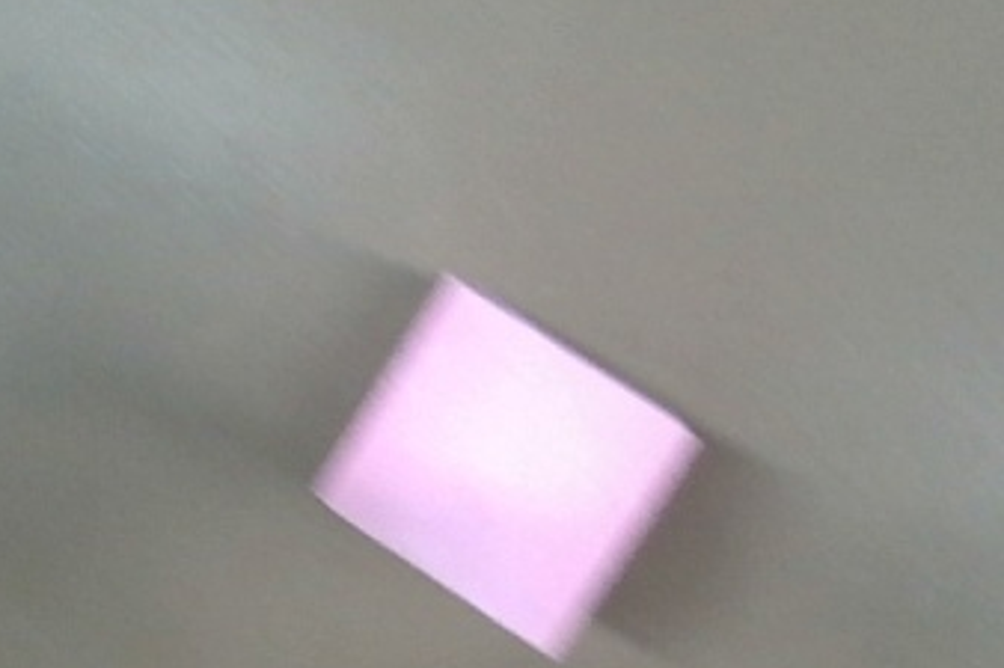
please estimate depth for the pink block 256 mm.
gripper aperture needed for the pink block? 67 mm.
